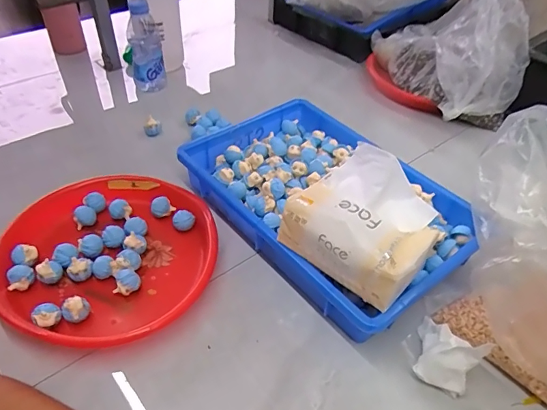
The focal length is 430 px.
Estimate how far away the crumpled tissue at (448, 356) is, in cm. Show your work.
Endpoints: (419, 325), (487, 355)
True span ≈ 7.7 cm
Apparent span = √((487 - 419)² + (355 - 325)²) = 74 px
Depth = focal length × true span / apparent span = 430 × 7.7 / 74 = 44.7 cm
